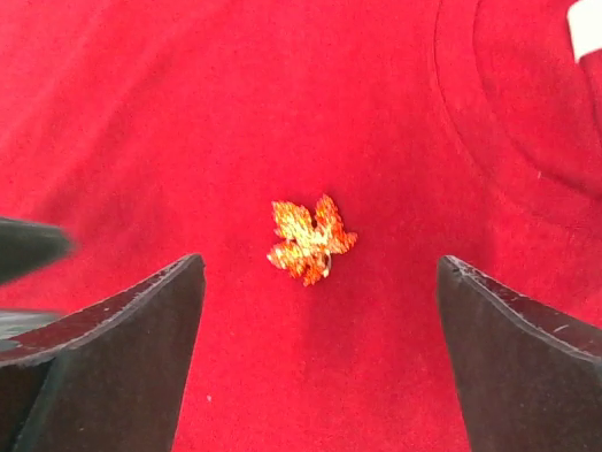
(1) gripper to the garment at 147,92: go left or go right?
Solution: Left
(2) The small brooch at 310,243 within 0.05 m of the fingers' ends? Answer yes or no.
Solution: No
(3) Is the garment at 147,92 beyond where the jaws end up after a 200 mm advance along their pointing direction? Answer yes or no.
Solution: No
